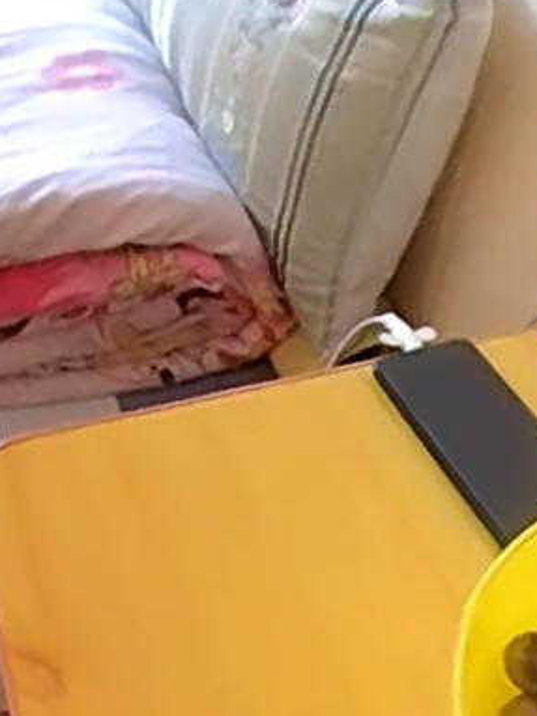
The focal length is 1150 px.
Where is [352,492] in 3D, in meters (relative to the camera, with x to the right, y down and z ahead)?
(0.057, 0.091, 0.782)

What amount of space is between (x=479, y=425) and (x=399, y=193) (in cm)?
21.7

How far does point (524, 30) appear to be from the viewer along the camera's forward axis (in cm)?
88.4

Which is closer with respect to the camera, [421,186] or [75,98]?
[421,186]

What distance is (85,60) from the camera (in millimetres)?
1047

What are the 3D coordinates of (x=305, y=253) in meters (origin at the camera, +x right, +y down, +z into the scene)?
(0.030, -0.085, 0.937)

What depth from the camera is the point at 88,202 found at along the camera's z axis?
881 mm

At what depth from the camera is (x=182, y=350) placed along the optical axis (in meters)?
1.036

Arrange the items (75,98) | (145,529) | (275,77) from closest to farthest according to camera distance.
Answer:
1. (145,529)
2. (275,77)
3. (75,98)

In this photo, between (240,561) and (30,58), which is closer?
(240,561)

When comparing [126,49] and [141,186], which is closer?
[141,186]

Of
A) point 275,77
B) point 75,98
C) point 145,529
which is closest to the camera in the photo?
point 145,529

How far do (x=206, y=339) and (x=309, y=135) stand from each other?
0.763 feet

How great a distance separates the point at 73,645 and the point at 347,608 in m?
0.192

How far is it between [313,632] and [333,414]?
17.4 centimetres

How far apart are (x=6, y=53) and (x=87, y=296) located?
0.267 m

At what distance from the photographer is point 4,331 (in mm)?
953

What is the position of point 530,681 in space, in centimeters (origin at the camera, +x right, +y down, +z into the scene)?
(12.1, 15.0, 53.6)

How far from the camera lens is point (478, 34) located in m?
0.803

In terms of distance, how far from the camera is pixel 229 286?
1.014 metres

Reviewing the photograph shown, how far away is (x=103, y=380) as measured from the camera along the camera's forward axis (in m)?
1.018

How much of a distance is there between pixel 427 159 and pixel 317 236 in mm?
108

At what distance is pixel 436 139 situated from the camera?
87.2 centimetres
